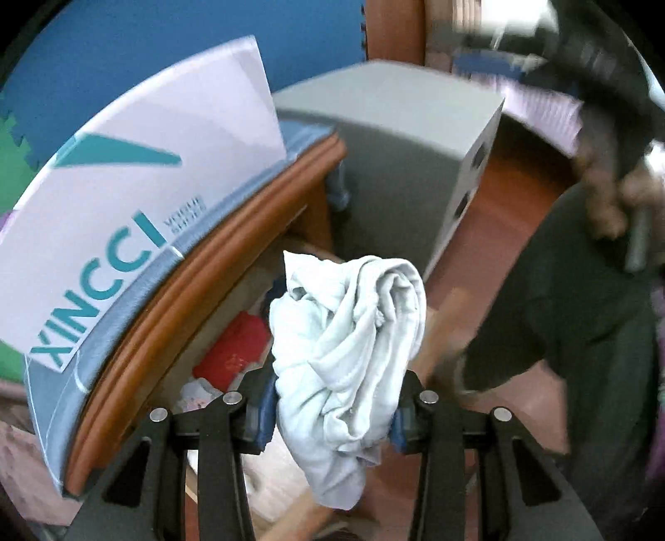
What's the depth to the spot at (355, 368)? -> 8.1 cm.
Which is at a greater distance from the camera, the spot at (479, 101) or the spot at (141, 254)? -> The spot at (479, 101).
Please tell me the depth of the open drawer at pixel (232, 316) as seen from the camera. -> 32.7 cm.
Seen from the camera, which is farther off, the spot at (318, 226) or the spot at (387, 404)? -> The spot at (318, 226).
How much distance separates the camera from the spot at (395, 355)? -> 8.7 cm.
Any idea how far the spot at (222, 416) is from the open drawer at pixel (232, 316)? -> 27.9 cm.
